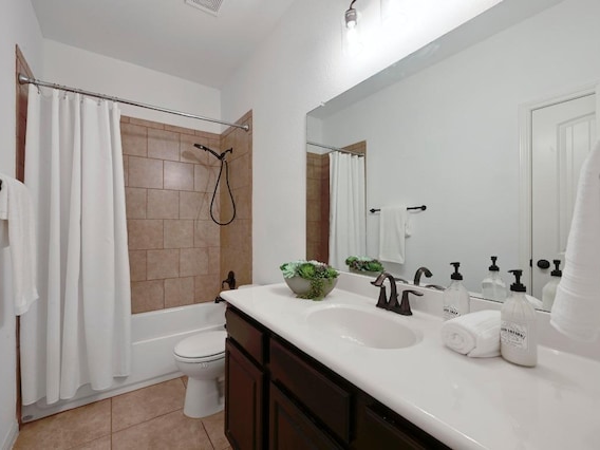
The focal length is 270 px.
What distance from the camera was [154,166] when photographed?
2373 millimetres

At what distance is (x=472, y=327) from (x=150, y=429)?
1.83 meters

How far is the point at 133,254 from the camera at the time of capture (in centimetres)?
226

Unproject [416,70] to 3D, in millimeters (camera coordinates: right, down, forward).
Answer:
(473, -632, 1121)

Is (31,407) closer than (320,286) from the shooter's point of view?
No

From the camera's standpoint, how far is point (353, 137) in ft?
4.64

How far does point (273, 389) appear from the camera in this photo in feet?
3.08

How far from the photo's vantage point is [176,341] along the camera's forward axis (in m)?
2.20

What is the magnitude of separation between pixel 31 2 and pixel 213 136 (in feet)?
4.73

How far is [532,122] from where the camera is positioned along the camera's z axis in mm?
841

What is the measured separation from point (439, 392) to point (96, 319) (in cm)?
205

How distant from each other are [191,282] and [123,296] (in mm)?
726

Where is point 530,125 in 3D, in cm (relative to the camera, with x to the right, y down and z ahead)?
(70, -30, 85)

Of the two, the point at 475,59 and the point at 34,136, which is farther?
the point at 34,136

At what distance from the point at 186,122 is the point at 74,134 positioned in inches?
39.2

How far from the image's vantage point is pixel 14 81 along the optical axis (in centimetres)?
139

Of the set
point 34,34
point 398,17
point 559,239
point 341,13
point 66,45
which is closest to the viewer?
point 559,239

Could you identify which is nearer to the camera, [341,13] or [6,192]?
[6,192]

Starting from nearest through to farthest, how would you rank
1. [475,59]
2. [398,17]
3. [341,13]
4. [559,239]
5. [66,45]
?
[559,239], [475,59], [398,17], [341,13], [66,45]

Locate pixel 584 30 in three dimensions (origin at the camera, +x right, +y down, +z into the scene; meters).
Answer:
(0.76, -0.52, 0.75)

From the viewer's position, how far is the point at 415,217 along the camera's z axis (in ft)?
3.81

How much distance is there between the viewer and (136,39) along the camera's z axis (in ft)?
6.42

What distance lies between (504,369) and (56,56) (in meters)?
3.12
